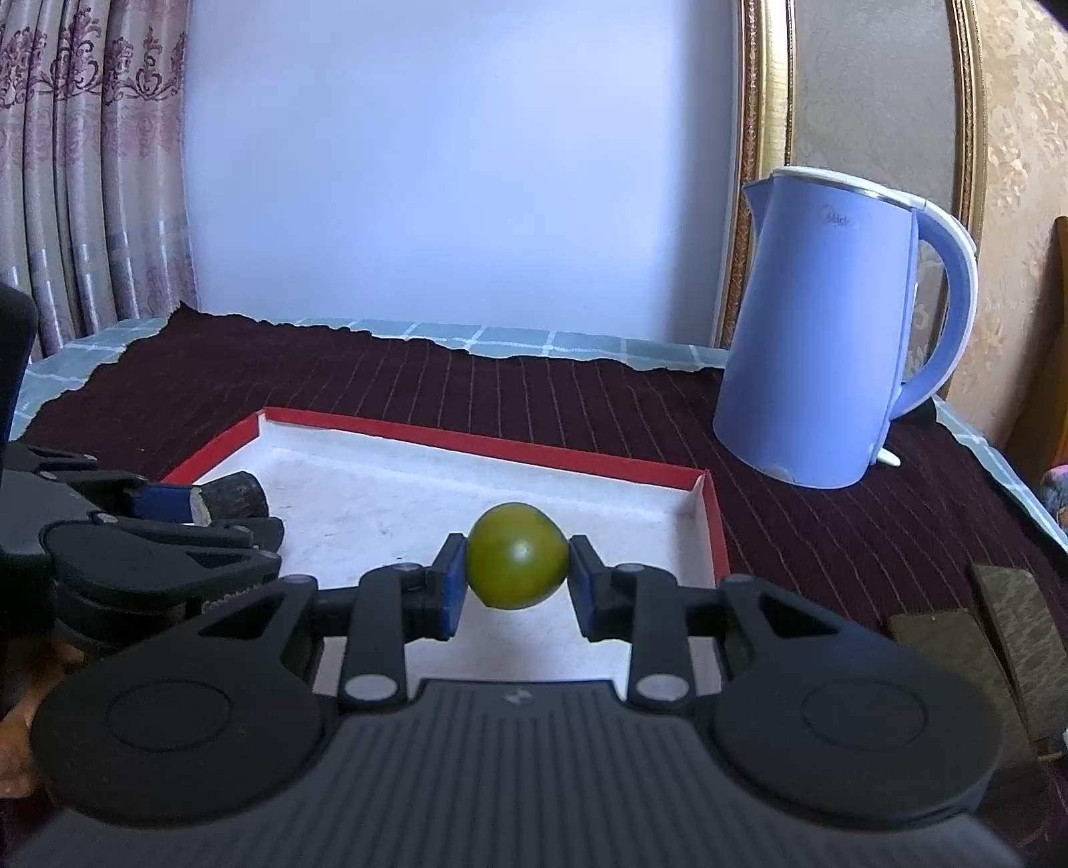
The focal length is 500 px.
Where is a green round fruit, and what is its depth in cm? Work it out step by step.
Location: (517, 553)
Endpoints: (517, 503), (517, 608)
Size in the image = 608 - 503 = 105 px
Physical size ≈ 2.9 cm
Distance from the camera = focal length · physical size / size in the image = 500 · 2.9 / 105 = 13.8 cm
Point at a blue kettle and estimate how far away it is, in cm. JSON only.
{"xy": [814, 390], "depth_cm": 31.2}
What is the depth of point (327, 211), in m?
0.87
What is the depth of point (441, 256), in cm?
85.4
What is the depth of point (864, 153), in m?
0.49
